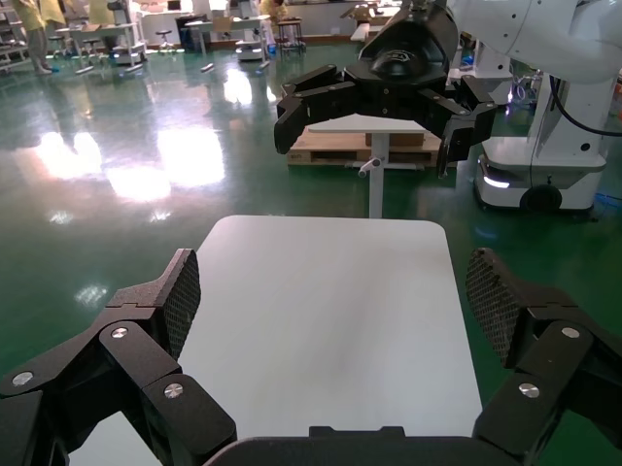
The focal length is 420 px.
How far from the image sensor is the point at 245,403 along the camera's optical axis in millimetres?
563

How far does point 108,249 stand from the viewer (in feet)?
7.343

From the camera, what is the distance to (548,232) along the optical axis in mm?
2118

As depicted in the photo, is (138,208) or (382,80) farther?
(138,208)

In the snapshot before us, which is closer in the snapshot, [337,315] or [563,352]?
[563,352]

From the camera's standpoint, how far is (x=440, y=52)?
0.305 meters

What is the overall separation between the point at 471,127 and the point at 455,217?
81.76 inches

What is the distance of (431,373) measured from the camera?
62.5 centimetres

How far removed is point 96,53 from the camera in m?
5.594

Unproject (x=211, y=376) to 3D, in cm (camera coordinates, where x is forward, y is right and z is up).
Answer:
(59.5, -14.2, -20.4)

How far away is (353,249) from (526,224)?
165.3 cm

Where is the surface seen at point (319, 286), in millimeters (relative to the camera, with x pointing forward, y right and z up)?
(775, 14, -99)

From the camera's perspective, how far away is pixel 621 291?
1755 mm

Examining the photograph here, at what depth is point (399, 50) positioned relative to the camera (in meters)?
0.309

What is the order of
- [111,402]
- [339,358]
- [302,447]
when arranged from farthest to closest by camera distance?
[339,358], [111,402], [302,447]

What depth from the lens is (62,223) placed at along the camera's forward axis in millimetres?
2428

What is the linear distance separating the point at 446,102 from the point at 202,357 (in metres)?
0.502

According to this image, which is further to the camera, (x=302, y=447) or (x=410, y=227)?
(x=410, y=227)

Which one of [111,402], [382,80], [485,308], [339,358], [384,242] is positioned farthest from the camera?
[384,242]

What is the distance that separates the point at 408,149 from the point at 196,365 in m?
2.402

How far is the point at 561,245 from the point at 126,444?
2.093 m

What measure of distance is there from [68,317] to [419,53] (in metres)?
1.966

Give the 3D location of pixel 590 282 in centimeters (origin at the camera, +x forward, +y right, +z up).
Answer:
(179.4, 117.3, -21.1)
